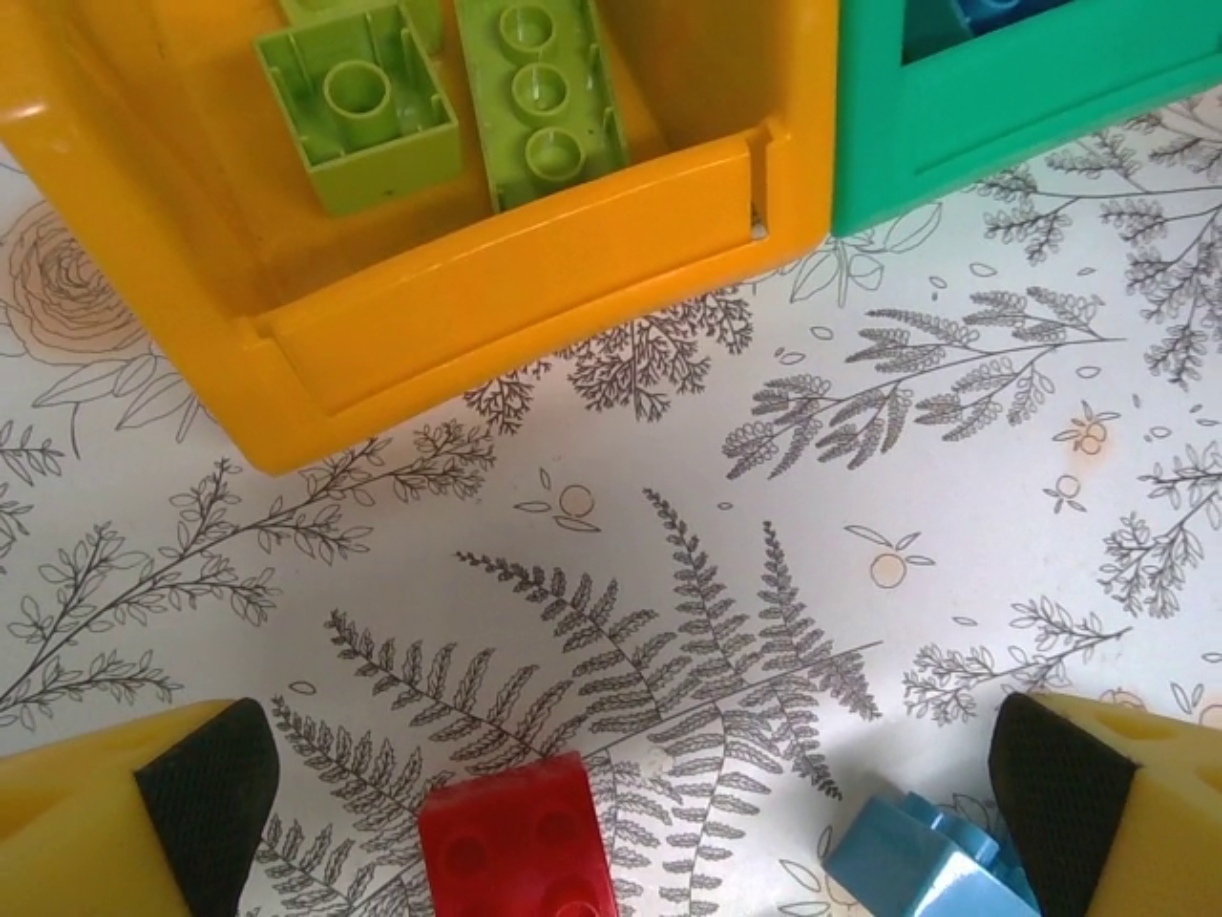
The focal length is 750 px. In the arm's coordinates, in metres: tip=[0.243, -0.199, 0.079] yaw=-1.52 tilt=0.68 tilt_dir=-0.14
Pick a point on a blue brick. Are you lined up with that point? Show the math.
Blue brick: at (927, 862)
Going straight down, the gripper lands at: (584, 688)
Gap right in the picture ≈ 0.060 m
Gap up in the picture ≈ -0.030 m
Picture right, in the arm's axes = (cos(yaw), sin(yaw)) = (cos(-1.52), sin(-1.52)) = (0.051, -0.999)
Picture up, in the arm's axes = (-sin(yaw), cos(yaw)) = (0.999, 0.051)
Move = gap right × picture right + gap up × picture up = 0.060 × (0.051, -0.999) + (-0.030) × (0.999, 0.051) = (-0.027, -0.061) m
New position = tip + move = (0.243, -0.199) + (-0.027, -0.061) = (0.216, -0.260) m
Distance to move = √((-0.027)² + (-0.061)²) = 0.067 m
Lined up (within 0.02 m)? 0.067 ≥ 0.02, so no
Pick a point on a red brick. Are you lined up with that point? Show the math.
Red brick: at (518, 841)
Going straight down, the gripper lands at: (584, 688)
Gap right in the picture ≈ -0.013 m
Gap up in the picture ≈ -0.024 m
Picture right, in the arm's axes = (cos(yaw), sin(yaw)) = (cos(-1.52), sin(-1.52)) = (0.051, -0.999)
Picture up, in the arm's axes = (-sin(yaw), cos(yaw)) = (0.999, 0.051)
Move = gap right × picture right + gap up × picture up = -0.013 × (0.051, -0.999) + (-0.024) × (0.999, 0.051) = (-0.025, 0.012) m
New position = tip + move = (0.243, -0.199) + (-0.025, 0.012) = (0.218, -0.187) m
Distance to move = √((-0.025)² + 0.012²) = 0.028 m
Lined up (within 0.02 m)? 0.028 ≥ 0.02, so no
